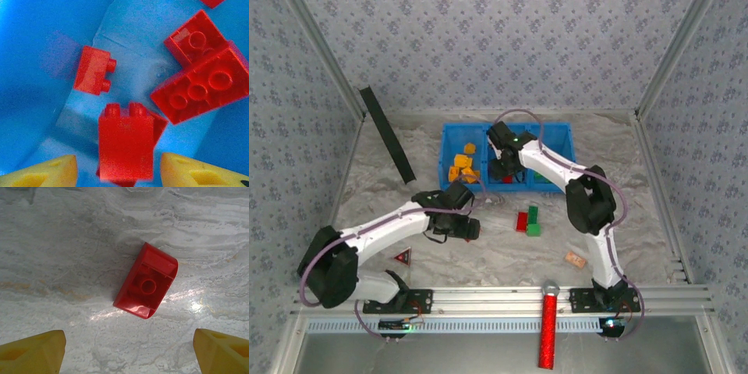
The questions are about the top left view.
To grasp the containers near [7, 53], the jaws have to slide left.
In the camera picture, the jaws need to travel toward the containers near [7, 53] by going up.
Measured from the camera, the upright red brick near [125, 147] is four inches away.
